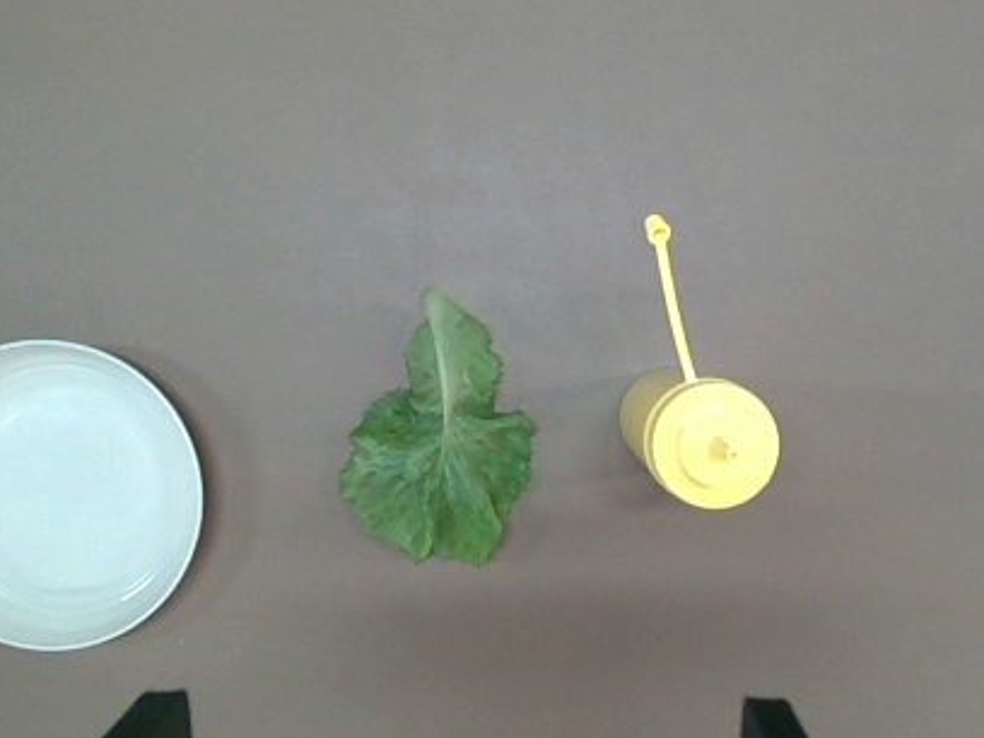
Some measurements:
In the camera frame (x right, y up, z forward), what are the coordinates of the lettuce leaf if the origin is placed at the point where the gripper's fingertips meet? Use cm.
[-5.2, 0.2, 43.1]

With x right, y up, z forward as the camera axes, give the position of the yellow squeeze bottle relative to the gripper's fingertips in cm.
[9.0, 3.4, 27.5]

